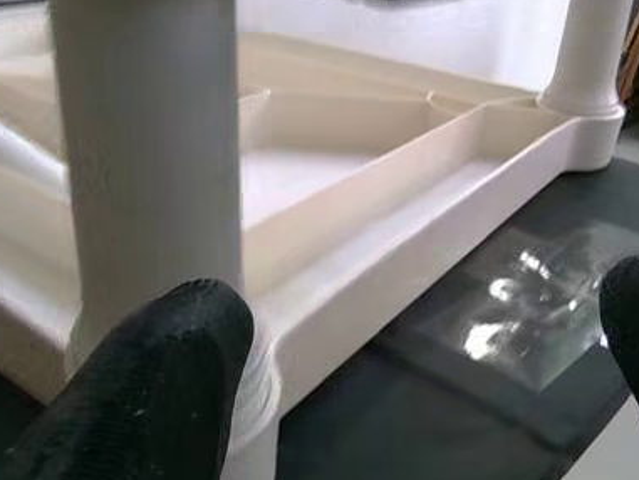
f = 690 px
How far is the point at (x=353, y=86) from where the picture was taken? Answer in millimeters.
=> ~499mm
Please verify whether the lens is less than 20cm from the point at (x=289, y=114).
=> No
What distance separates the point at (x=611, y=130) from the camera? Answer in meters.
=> ~0.448m
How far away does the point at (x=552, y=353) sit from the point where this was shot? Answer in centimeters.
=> ~29.1cm
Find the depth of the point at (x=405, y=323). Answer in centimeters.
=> ~30.7cm
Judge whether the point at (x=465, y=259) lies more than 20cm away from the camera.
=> Yes
